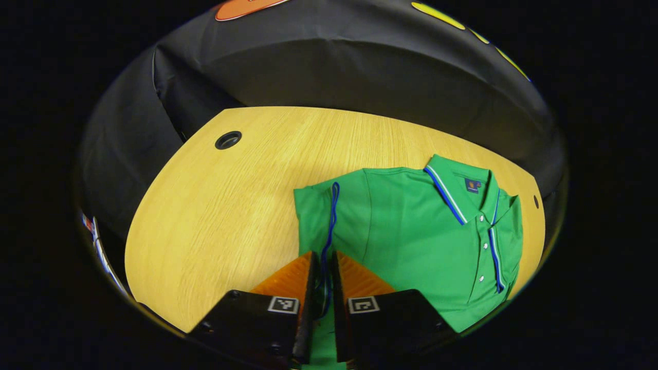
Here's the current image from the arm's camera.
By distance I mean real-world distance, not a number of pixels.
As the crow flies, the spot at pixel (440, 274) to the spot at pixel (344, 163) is 0.190 meters.
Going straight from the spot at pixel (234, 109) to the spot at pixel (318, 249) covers 0.395 meters.
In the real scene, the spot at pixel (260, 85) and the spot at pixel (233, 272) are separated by 0.371 meters, point to point.
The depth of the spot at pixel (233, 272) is 0.121 meters.
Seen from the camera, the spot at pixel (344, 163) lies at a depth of 0.209 meters.
